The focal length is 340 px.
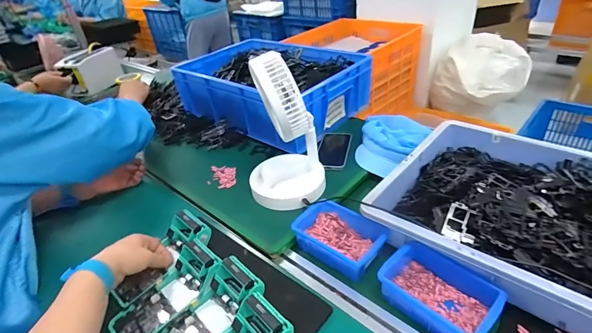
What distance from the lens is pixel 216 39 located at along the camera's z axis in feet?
7.531

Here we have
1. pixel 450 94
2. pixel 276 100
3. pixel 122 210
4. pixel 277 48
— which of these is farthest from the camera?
pixel 450 94

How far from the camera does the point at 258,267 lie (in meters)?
0.574

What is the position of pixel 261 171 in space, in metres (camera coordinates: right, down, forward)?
(-0.075, 0.012, 0.746)

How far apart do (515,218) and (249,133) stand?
0.612 m

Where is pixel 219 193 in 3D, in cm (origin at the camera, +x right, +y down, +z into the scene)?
(-16.9, 6.0, 74.9)

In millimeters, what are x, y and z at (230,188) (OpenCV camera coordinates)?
(-146, 48, 752)

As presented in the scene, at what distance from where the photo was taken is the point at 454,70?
1.410 meters

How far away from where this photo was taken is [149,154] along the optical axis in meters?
0.918

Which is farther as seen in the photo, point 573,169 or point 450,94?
point 450,94

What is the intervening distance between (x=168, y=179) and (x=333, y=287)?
498 millimetres

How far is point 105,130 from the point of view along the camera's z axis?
26.92 inches

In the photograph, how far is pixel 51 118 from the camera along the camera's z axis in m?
0.601

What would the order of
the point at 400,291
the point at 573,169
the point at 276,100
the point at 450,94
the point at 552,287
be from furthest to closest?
1. the point at 450,94
2. the point at 573,169
3. the point at 276,100
4. the point at 400,291
5. the point at 552,287

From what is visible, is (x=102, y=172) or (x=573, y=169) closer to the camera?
(x=573, y=169)

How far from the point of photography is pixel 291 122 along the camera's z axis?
1.850 feet

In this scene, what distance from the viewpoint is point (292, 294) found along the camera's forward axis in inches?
20.80

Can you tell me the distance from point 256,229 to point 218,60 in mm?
669

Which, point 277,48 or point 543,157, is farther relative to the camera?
point 277,48

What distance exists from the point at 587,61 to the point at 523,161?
1.713 meters

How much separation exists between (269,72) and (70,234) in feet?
1.721

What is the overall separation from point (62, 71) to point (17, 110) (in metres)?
0.843

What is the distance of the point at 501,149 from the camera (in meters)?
0.705
